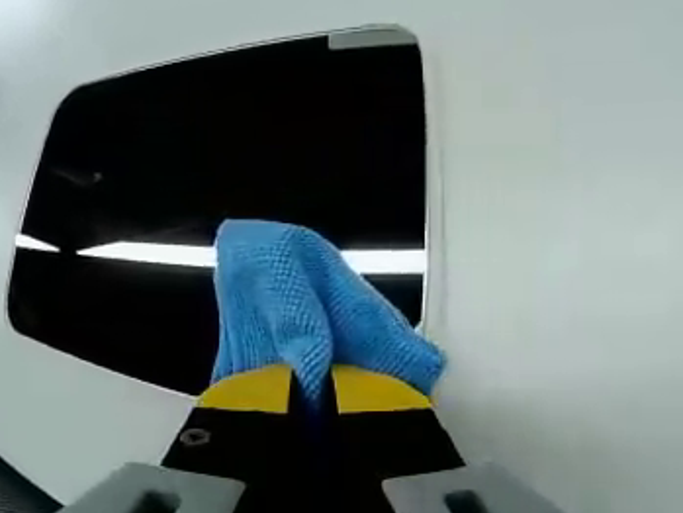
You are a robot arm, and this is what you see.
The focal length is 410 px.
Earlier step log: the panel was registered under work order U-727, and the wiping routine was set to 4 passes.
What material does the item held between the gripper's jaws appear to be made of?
It appears to be made of a soft, textured woven fabric.
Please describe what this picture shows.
A black gripper with yellow tips holds a blue cloth against a glossy black panel with a thin pale border, which lies on a plain whitish surface.
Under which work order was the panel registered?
Work order U-727
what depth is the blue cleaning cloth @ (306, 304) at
11.4 centimetres
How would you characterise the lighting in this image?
The scene is brightly lit, and a light is reflected as a white streak across the dark panel.
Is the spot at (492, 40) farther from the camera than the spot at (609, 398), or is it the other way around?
The spot at (492, 40)
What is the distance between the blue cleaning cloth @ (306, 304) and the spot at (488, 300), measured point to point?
6.2 centimetres
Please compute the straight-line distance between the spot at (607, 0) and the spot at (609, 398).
17.2 centimetres
